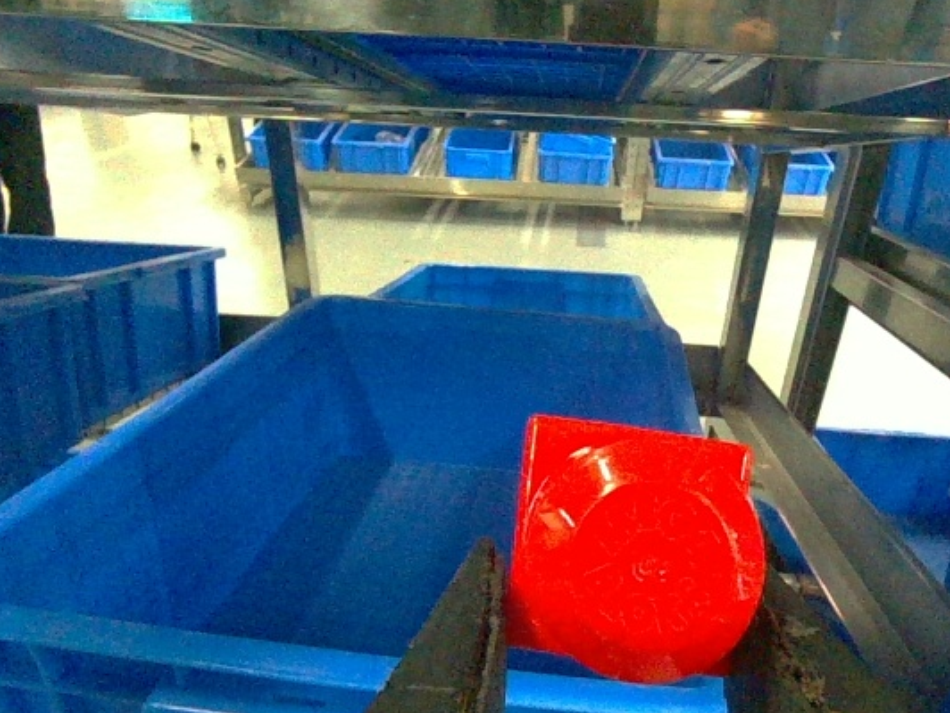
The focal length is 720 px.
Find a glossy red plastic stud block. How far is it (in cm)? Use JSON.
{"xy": [638, 540], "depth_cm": 7.8}
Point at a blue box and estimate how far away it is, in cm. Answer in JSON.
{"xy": [147, 333], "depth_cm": 90.5}
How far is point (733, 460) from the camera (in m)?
0.09
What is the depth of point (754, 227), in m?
0.97
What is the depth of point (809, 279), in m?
0.99
